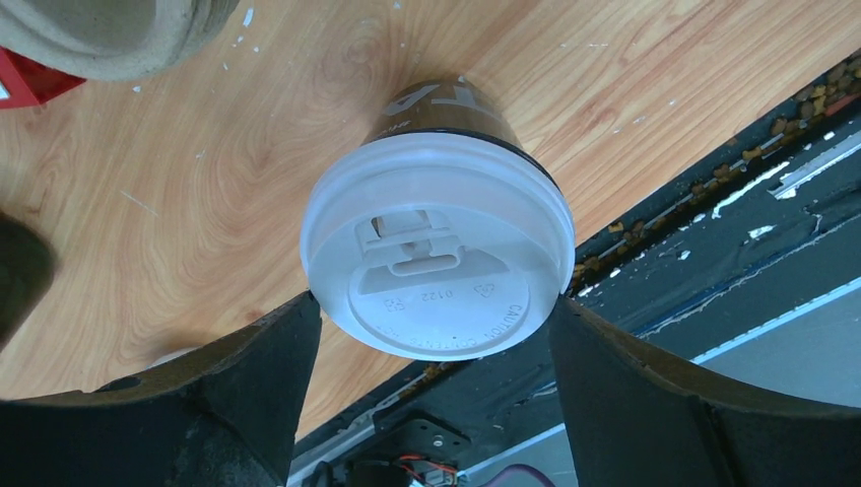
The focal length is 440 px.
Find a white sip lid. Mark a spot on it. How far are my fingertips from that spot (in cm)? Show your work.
Where the fingertips would meet: pixel (434, 299), depth ≈ 14.9 cm
White sip lid: pixel (438, 238), depth ≈ 12.2 cm
Ahead = object depth − fingertip depth = 12.2 − 14.9 = -2.7 cm
Right of the fingertips ≈ 0.1 cm
Down from the fingertips ≈ -2.0 cm
Straight-line distance = √(ahead² + right² + down²) = √((-2.7)² + 0.1² + (-2.0)²) = 3.4 cm
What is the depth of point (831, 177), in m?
0.239
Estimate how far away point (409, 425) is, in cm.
39.4
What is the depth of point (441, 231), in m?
0.119
